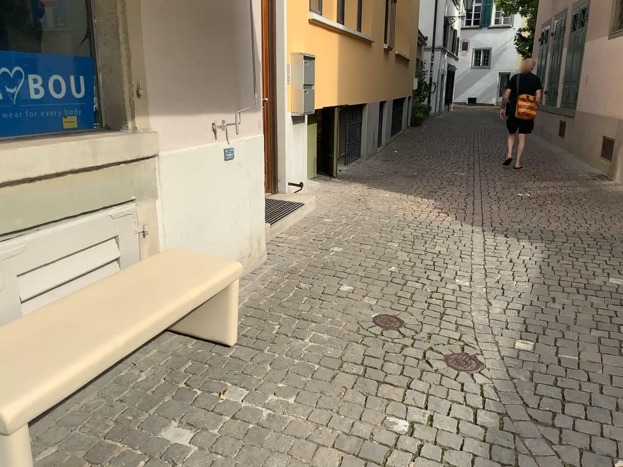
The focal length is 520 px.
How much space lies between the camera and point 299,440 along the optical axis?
2104mm

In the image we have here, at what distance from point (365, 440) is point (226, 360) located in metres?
0.86

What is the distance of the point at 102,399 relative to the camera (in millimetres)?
2303

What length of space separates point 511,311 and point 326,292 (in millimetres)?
1226

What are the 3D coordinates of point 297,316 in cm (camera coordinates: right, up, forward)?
(-6, -51, 318)

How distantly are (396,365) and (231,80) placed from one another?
2031 mm

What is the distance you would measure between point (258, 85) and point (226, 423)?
241 centimetres

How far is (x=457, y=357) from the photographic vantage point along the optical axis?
2814 mm

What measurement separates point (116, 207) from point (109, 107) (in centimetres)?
50

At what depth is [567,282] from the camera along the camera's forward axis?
388 centimetres

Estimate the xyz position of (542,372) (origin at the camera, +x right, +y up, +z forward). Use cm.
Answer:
(123, -72, 269)

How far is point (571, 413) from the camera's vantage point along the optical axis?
7.80 feet

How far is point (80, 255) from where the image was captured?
2.34 meters

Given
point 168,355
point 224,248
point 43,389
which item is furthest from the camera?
point 224,248

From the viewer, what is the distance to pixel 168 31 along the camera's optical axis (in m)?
2.69

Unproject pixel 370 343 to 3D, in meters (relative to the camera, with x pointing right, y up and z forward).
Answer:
(0.36, -0.61, 2.91)

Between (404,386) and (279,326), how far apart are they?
85 cm

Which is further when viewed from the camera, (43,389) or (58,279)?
(58,279)

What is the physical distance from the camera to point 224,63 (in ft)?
10.6

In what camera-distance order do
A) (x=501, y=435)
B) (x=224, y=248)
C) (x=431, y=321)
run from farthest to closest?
(x=224, y=248)
(x=431, y=321)
(x=501, y=435)

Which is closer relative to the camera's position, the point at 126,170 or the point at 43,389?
the point at 43,389

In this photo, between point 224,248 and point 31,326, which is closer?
point 31,326

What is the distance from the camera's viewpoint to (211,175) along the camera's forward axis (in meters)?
3.24
